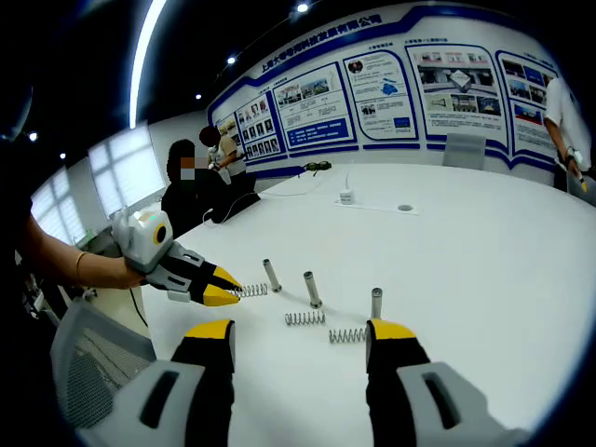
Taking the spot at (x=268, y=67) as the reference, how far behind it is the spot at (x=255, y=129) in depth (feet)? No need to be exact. 3 feet
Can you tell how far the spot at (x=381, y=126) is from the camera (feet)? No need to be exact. 6 feet
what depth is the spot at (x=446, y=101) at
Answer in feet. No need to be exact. 4 feet
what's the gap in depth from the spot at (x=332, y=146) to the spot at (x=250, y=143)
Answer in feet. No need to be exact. 3 feet
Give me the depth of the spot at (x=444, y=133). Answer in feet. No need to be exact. 5 feet
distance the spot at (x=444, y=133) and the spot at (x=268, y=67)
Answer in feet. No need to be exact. 9 feet
